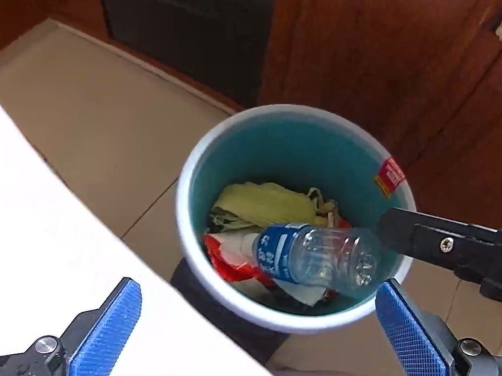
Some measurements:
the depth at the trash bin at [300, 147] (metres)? 0.369 metres or so.
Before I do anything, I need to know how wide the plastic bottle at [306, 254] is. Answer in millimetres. 57 millimetres wide.
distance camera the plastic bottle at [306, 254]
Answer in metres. 0.287 metres.
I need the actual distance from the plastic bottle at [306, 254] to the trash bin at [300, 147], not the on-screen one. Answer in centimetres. I get 14.1 centimetres.
